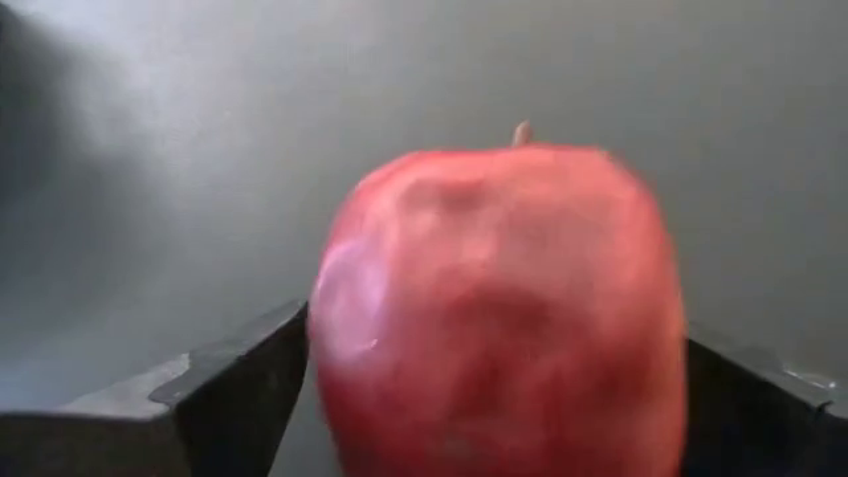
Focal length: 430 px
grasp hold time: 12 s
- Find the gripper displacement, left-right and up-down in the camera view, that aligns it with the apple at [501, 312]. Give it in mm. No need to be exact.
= right 2, up 21
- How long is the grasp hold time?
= 12 s
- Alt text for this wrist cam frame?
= A red apple-like fruit sits between dark gripper jaws against a grey background.
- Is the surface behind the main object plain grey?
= Yes, plain grey
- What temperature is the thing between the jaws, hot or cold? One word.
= Unknown
